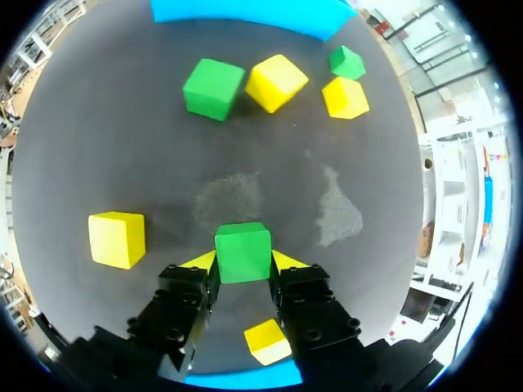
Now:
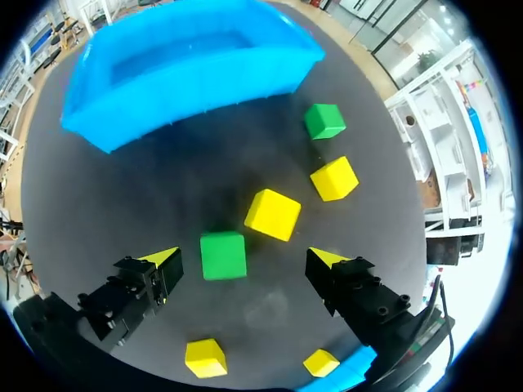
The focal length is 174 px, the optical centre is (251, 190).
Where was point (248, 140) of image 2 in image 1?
[277, 44]
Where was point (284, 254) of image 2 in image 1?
[278, 126]
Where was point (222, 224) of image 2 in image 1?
hidden
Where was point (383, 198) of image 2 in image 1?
[390, 155]
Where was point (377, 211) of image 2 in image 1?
[383, 159]
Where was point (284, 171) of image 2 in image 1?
hidden
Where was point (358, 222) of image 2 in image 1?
[361, 151]
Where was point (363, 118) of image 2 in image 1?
[383, 88]
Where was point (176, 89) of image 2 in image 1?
out of view
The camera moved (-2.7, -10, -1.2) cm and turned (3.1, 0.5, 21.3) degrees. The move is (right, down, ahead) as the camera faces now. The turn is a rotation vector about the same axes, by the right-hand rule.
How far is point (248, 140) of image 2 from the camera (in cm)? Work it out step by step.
In image 1: (277, 44)
Lens distortion: too large to triangulate
Depth by eye ≈ 15.0 cm
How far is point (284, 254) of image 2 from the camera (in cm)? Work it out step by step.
In image 1: (278, 126)
Lens distortion: small
Corrected for the turn = (278, 126) rotated by (-3.1, -0.5, -21.3) degrees = (253, 131)
Parallax in y = 131 − 254 = -123 px
Pixels from centre = 131 − 190 = -59 px
Depth = (focal length × move down − pixels from centre × move ahead) ÷ parallax = (174 × (-10) − (-59) × (-1.2)) ÷ (-123) = (-1740 − 70.8) ÷ (-123) = -1810.8 ÷ (-123) = 14.7 cm
